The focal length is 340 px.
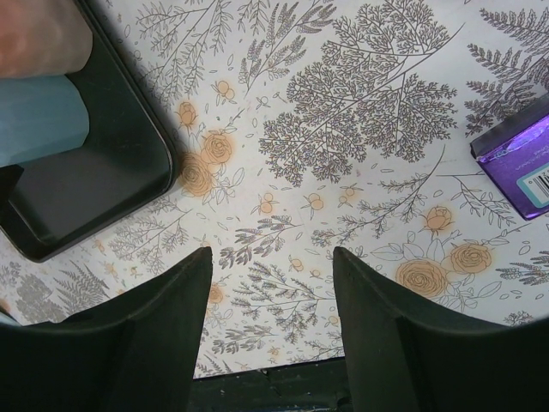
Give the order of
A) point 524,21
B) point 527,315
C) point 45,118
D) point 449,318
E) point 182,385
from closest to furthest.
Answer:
point 449,318 → point 182,385 → point 524,21 → point 527,315 → point 45,118

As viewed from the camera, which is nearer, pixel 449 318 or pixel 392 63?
pixel 449 318

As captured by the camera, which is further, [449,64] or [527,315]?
[527,315]

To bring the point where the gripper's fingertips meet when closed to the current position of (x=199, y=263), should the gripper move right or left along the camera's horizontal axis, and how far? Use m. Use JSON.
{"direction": "left", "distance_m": 0.026}

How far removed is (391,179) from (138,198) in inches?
9.75

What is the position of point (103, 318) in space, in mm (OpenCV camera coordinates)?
(-37, 24, 72)

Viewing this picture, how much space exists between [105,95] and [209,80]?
118mm

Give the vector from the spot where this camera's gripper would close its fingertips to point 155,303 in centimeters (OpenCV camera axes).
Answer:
(-2.9, 0.4, -6.5)

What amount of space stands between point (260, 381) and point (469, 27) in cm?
41.3

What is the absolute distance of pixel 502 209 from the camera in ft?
0.748

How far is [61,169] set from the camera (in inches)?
15.33

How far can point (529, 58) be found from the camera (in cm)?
18.9

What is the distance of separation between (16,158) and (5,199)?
3.14 inches

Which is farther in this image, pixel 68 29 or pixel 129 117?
pixel 129 117

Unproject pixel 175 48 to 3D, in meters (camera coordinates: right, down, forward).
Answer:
(-0.080, -0.130, 0.270)

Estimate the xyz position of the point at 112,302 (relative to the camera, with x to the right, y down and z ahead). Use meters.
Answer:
(-0.042, 0.024, 0.086)

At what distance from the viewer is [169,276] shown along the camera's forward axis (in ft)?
0.351

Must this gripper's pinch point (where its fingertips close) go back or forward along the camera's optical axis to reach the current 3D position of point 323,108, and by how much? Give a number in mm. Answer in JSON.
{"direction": "forward", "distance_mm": 96}

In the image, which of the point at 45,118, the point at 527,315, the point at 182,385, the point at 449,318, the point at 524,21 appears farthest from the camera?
the point at 45,118

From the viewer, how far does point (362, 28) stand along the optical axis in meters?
0.214

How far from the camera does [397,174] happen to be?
0.804 ft

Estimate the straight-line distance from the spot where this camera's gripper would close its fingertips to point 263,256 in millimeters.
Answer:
181

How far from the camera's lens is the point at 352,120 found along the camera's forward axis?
0.790ft

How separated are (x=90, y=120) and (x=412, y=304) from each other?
1.166 feet

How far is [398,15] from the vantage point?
204 mm

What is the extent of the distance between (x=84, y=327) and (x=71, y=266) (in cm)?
48.5

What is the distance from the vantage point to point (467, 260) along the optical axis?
0.252m
